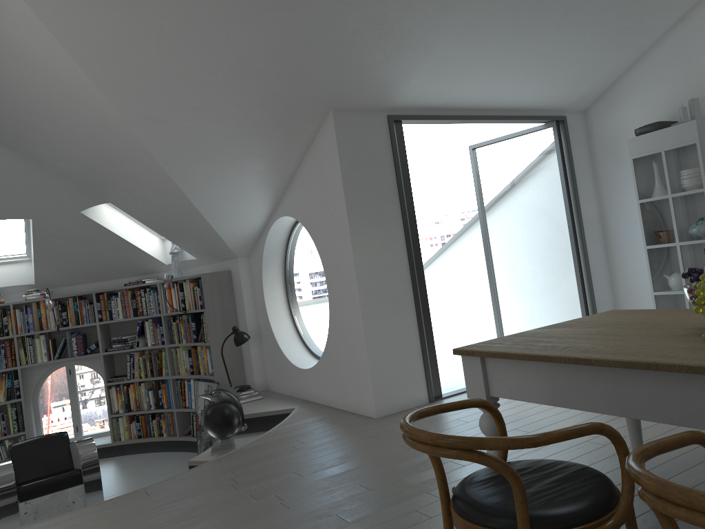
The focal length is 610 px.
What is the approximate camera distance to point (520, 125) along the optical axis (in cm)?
1984

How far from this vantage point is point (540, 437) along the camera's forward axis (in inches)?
58.5

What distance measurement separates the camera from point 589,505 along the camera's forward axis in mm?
1586

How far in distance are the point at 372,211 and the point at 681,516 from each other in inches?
157

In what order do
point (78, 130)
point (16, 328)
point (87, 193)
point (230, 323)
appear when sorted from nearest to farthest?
point (78, 130) → point (87, 193) → point (230, 323) → point (16, 328)

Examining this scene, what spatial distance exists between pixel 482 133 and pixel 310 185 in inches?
630

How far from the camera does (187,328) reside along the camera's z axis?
23.7 ft

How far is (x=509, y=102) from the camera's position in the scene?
18.7ft

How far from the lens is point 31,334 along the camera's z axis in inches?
291

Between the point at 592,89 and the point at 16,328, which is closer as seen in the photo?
the point at 592,89

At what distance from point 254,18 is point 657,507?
3.44m

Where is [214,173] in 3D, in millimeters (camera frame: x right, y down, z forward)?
(-1150, -607, 5082)

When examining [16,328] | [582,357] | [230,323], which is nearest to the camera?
[582,357]

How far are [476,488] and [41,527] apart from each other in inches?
109

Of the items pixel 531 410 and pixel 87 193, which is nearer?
pixel 531 410

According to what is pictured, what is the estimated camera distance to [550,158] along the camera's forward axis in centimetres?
2639

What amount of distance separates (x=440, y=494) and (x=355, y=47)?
3.27 m

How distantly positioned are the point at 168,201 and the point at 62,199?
5.61ft

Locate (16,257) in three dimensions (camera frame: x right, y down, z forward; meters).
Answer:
(-4.15, 0.14, 7.54)

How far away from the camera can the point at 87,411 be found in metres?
29.4

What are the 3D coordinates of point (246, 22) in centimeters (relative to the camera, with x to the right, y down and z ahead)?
(-65, -138, 375)

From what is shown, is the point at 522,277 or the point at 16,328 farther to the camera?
the point at 522,277

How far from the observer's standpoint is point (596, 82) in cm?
589
